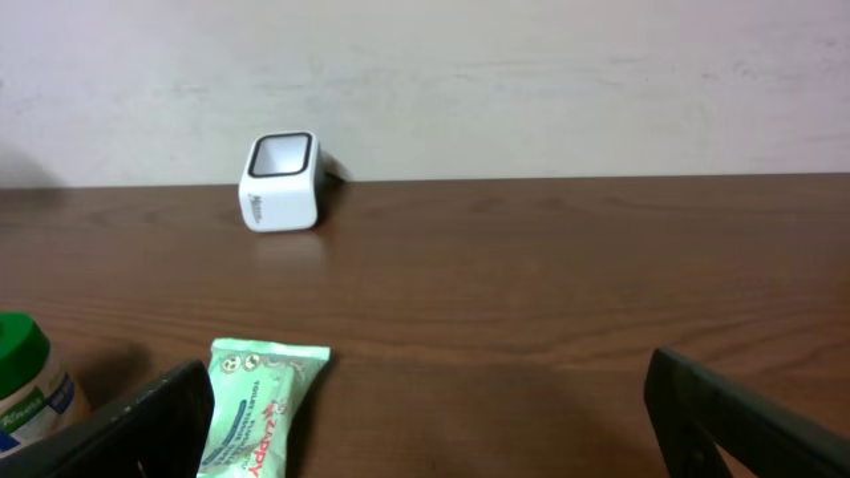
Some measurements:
In a mirror-image copy of this photo, is the bottle at x=43, y=398 to the left or right of the mint packet at x=263, y=372? Answer in JSON.

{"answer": "right"}

If the mint packet at x=263, y=372 were mistakenly moved to exactly where the bottle at x=43, y=398 is, would it shift to the right or left? Answer in JSON.

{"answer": "left"}

